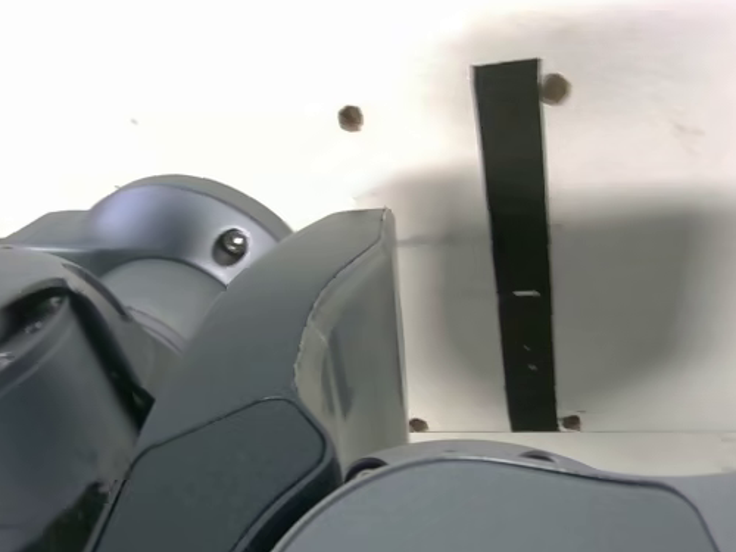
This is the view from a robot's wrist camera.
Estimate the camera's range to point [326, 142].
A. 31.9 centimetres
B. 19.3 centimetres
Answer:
B. 19.3 centimetres
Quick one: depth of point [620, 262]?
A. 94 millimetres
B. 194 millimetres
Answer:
B. 194 millimetres
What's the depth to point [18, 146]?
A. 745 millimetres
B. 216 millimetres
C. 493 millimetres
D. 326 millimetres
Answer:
B. 216 millimetres
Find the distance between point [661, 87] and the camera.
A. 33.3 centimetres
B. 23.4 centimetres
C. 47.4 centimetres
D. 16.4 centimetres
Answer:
D. 16.4 centimetres
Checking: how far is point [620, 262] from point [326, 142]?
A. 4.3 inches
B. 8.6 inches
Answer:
A. 4.3 inches
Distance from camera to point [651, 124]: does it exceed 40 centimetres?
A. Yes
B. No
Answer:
B. No
